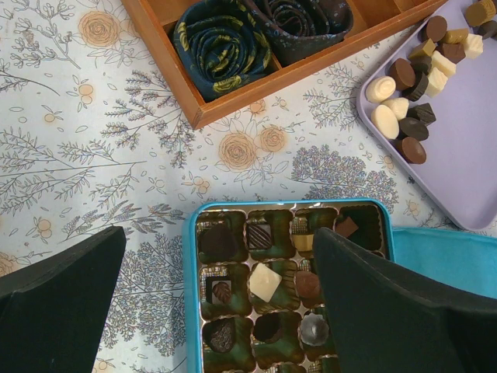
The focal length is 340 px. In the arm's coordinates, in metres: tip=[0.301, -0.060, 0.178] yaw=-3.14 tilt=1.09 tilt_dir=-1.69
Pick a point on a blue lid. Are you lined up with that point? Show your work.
Blue lid: at (470, 260)
Where the gripper would land if it went straight down: (184, 243)
Error right in the image: about 0.332 m
Error up in the image: about -0.015 m
Image right, in the arm's axes = (cos(yaw), sin(yaw)) = (cos(-3.14), sin(-3.14)) = (-1.000, -0.002)
Image up, in the arm's axes = (-sin(yaw), cos(yaw)) = (0.002, -1.000)
Move = error right * image right + error up * image up = 0.332 * (-1.000, -0.002) + (-0.015) * (0.002, -1.000) = (-0.332, 0.014) m
Goal = tip + move = (0.301, -0.060) + (-0.332, 0.014) = (-0.031, -0.046) m
Length of the move = sqrt((-0.332)^2 + 0.014^2) = 0.332 m
Lined up (within 0.02 m)? 0.332 >= 0.02, so no
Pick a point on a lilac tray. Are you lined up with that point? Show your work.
Lilac tray: at (490, 130)
Where the gripper would land if it went straight down: (184, 243)
Error right in the image: about 0.387 m
Error up in the image: about 0.147 m
Image right, in the arm's axes = (cos(yaw), sin(yaw)) = (cos(-3.14), sin(-3.14)) = (-1.000, -0.002)
Image up, in the arm's axes = (-sin(yaw), cos(yaw)) = (0.002, -1.000)
Move = error right * image right + error up * image up = 0.387 * (-1.000, -0.002) + 0.147 * (0.002, -1.000) = (-0.387, -0.148) m
Goal = tip + move = (0.301, -0.060) + (-0.387, -0.148) = (-0.086, -0.208) m
Length of the move = sqrt((-0.387)^2 + (-0.148)^2) = 0.414 m
Lined up (within 0.02 m)? 0.414 >= 0.02, so no
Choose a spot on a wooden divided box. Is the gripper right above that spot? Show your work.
Wooden divided box: at (383, 15)
Where the gripper would land if it went straight down: (184, 243)
Error right in the image: about 0.217 m
Error up in the image: about 0.256 m
Image right, in the arm's axes = (cos(yaw), sin(yaw)) = (cos(-3.14), sin(-3.14)) = (-1.000, -0.002)
Image up, in the arm's axes = (-sin(yaw), cos(yaw)) = (0.002, -1.000)
Move = error right * image right + error up * image up = 0.217 * (-1.000, -0.002) + 0.256 * (0.002, -1.000) = (-0.216, -0.256) m
Goal = tip + move = (0.301, -0.060) + (-0.216, -0.256) = (0.085, -0.316) m
Length of the move = sqrt((-0.216)^2 + (-0.256)^2) = 0.335 m
Lined up (within 0.02 m)? 0.335 >= 0.02, so no
